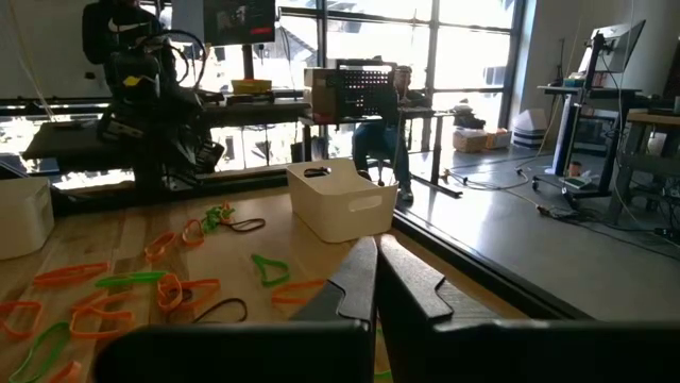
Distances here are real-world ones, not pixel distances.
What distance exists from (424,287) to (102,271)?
502 millimetres

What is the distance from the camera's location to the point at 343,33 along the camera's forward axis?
3350mm

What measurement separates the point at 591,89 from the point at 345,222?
3261 millimetres

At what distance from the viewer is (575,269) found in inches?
80.18

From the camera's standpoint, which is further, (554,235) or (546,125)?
(546,125)

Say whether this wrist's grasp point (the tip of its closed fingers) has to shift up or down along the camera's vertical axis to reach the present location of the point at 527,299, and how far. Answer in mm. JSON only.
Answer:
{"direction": "down", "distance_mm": 97}

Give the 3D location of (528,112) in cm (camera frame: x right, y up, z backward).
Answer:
(249.6, 110.3, -470.7)

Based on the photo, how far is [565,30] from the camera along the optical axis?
14.411 feet

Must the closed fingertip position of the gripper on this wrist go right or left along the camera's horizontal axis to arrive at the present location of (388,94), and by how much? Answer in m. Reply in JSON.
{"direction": "right", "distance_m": 0.296}

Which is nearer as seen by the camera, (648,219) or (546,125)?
(648,219)

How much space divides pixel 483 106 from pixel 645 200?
2.244 m

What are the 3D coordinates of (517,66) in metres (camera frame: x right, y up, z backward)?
(2.276, 1.677, -4.555)

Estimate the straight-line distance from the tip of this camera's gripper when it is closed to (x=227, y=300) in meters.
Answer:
0.330

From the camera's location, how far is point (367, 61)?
242.8 centimetres

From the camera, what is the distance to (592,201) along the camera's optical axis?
3.035 metres

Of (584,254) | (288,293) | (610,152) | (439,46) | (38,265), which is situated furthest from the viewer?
(439,46)

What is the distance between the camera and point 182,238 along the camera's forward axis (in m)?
0.531

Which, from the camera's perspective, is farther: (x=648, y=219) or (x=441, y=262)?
(x=648, y=219)

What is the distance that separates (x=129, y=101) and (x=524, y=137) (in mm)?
5187

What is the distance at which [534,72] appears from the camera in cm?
451.2

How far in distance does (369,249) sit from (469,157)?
4718mm

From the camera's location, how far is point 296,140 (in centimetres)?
293.9

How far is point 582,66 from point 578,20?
1.952 metres

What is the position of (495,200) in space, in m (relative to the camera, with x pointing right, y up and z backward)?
(1.366, -0.073, -3.157)

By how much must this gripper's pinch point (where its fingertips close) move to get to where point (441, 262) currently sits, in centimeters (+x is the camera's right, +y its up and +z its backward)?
(11.9, -7.7, -36.3)

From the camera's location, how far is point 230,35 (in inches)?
53.16

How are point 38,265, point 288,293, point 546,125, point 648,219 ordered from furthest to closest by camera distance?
point 546,125
point 648,219
point 38,265
point 288,293
